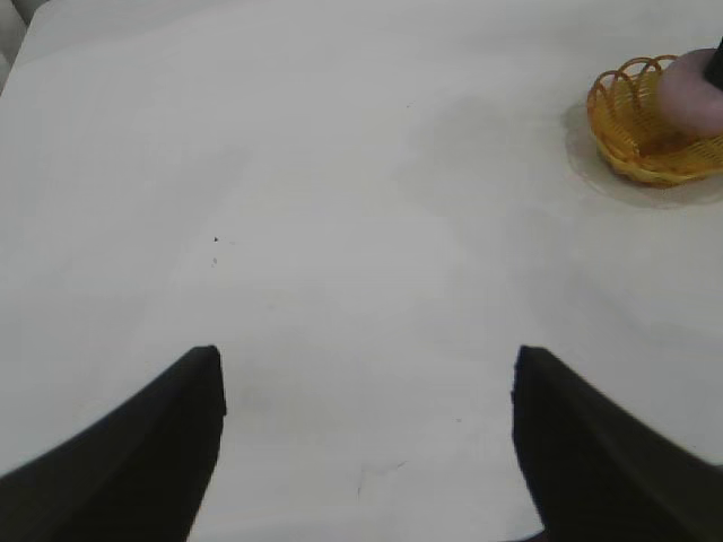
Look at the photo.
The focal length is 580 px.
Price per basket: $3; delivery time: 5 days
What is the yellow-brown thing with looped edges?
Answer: It is a small woven basket.
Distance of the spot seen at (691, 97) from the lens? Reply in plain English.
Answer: Maybe 17.0 inches.
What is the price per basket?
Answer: The price per basket is $3.
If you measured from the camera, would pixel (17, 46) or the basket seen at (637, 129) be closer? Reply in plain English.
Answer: The basket seen at (637, 129) is the nearer one.
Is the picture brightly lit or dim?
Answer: The picture is rather dim, with soft, greyish lighting.
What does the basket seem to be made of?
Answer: Woven wicker or a wicker-like material
